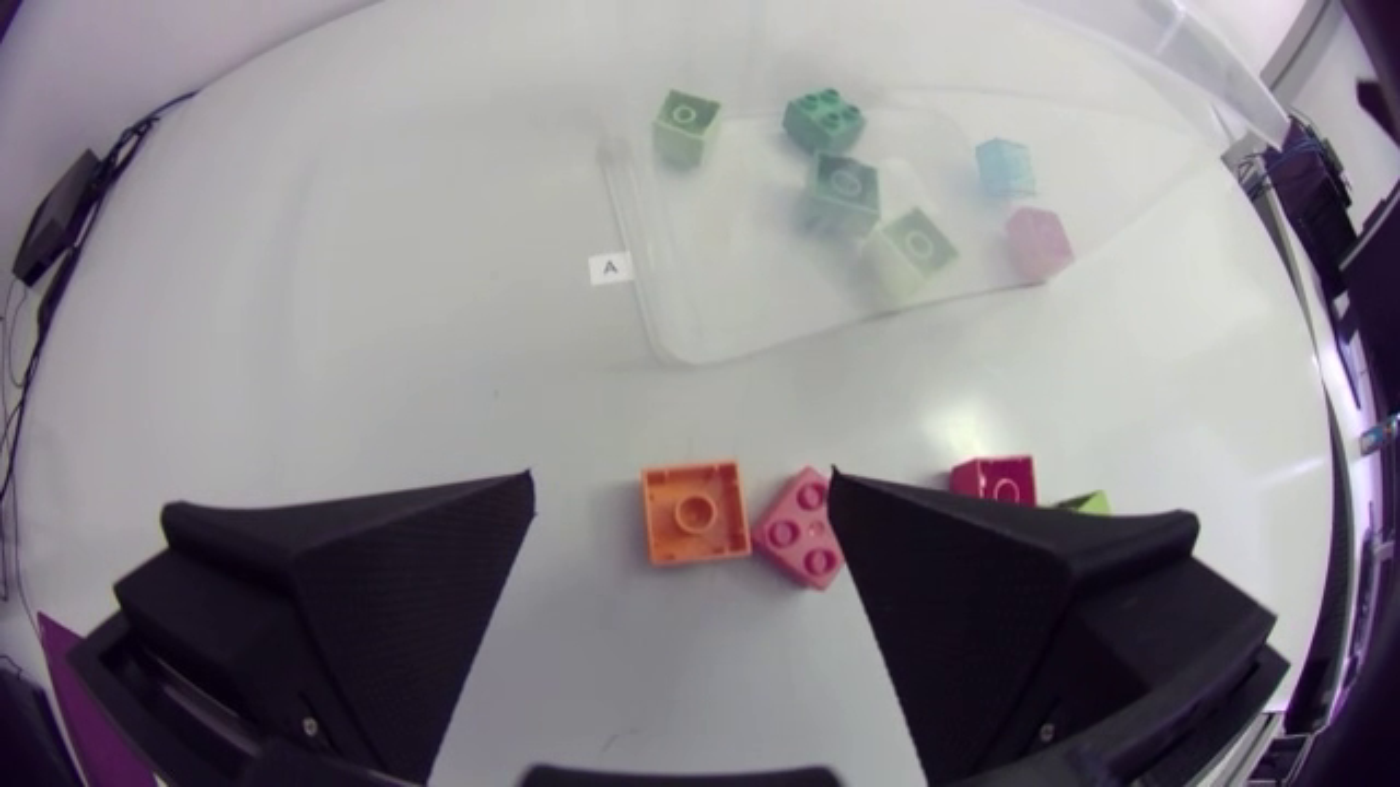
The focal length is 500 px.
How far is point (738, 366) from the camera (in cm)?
19.3
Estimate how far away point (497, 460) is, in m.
0.175
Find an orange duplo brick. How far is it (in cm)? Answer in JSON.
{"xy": [692, 495], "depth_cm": 15.5}
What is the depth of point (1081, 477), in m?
0.179
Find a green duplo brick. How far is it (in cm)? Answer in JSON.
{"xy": [843, 182], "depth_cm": 20.2}
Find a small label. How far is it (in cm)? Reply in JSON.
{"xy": [609, 265], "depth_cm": 20.9}
